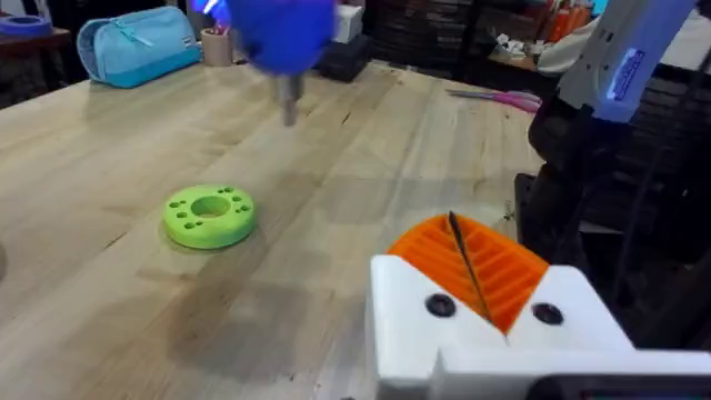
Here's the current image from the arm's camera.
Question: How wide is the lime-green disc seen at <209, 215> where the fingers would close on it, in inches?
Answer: 3.5 in

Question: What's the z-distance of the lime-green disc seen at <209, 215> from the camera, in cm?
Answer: 44.4 cm

